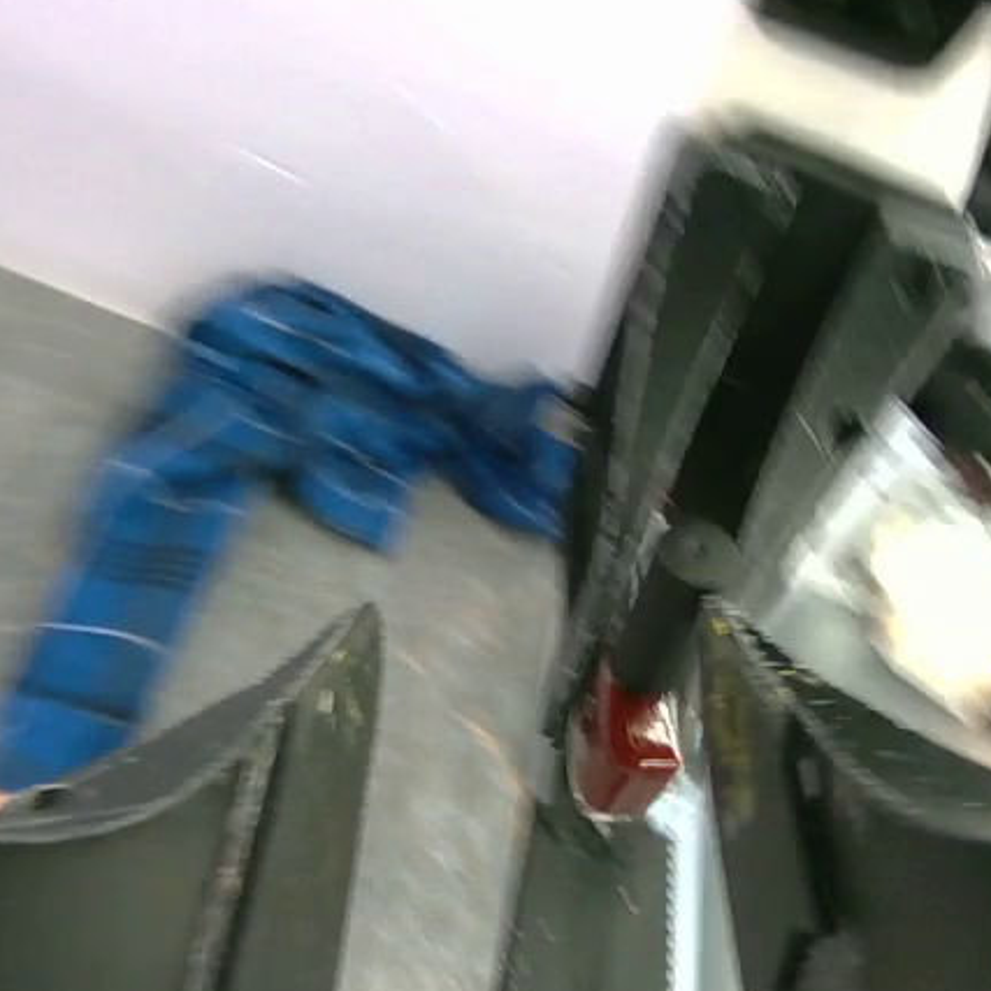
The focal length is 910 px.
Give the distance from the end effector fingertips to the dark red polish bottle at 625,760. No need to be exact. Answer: My estimate: 4 centimeters.
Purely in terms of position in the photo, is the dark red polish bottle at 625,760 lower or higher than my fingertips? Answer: The dark red polish bottle at 625,760 is lower in the photo.
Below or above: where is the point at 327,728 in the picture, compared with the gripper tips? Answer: In the picture, the point at 327,728 is below the gripper tips.
